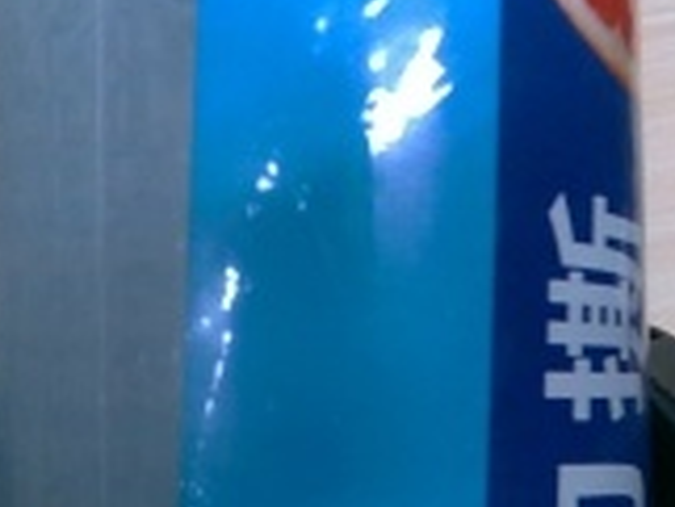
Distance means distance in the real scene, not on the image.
Kindly provide the distance between the spot at pixel [496, 354] and the spot at pixel [102, 152].
=> About 3 cm.
How far do you reckon the spot at pixel [287, 35] is from the spot at pixel [542, 35]?
=> Looks like 2 cm.
What distance is the spot at pixel [81, 412] from the camera at?
=> 6 cm or so.
